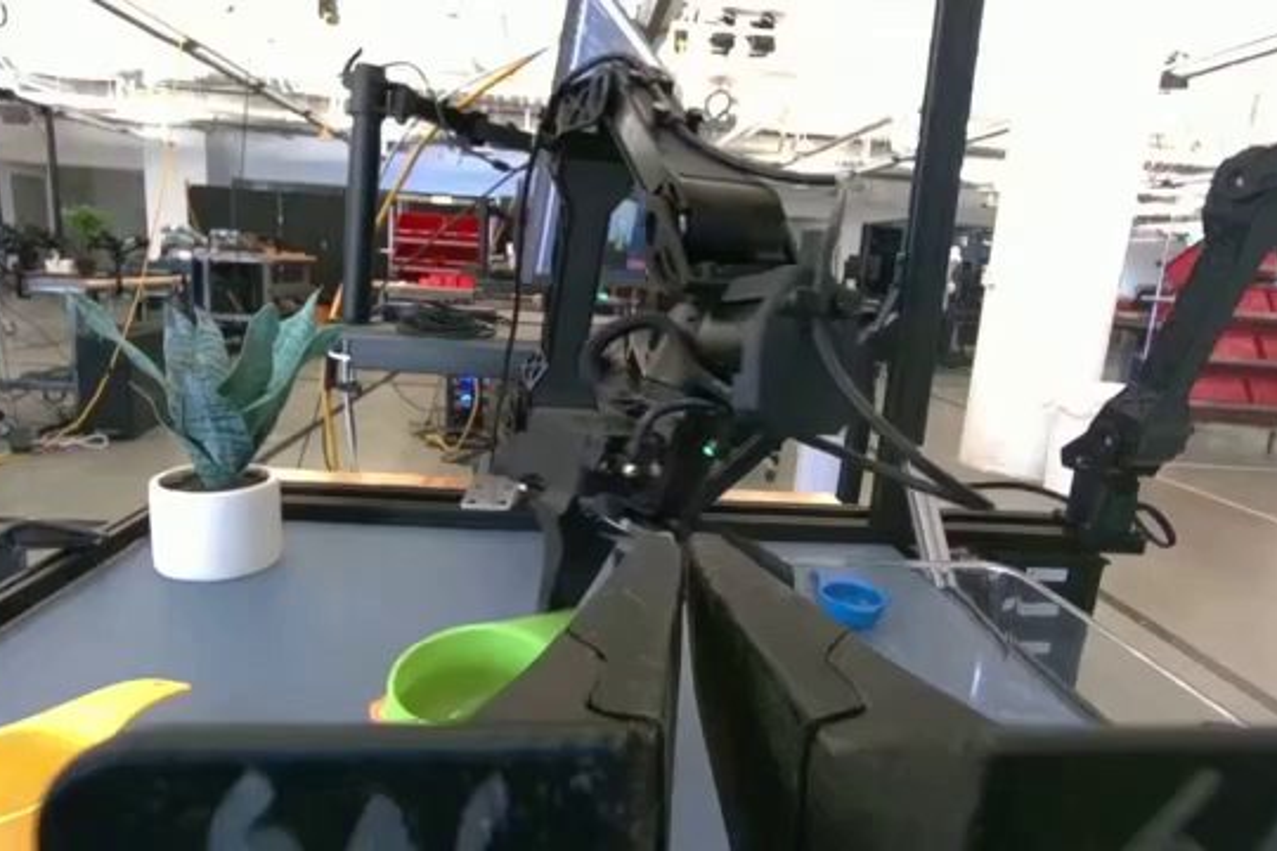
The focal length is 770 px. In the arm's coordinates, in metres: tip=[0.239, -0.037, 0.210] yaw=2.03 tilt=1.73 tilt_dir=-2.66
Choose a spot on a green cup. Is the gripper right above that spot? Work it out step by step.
Green cup: pixel (452, 672)
Where the gripper would land: below the picture
Gap right in the picture ≈ -0.082 m
Gap up in the picture ≈ 0.252 m
Picture right, in the arm's axes = (cos(yaw), sin(yaw)) = (cos(2.03), sin(2.03)) = (-0.443, 0.896)
Picture up, in the arm's axes = (-sin(yaw), cos(yaw)) = (-0.896, -0.443)
Move = gap right × picture right + gap up × picture up = -0.082 × (-0.443, 0.896) + 0.252 × (-0.896, -0.443) = (-0.189, -0.185) m
New position = tip + move = (0.239, -0.037) + (-0.189, -0.185) = (0.050, -0.222) m
Distance to move = √((-0.189)² + (-0.185)²) = 0.264 m
Lined up (within 0.02 m)? 0.264 ≥ 0.02, so no
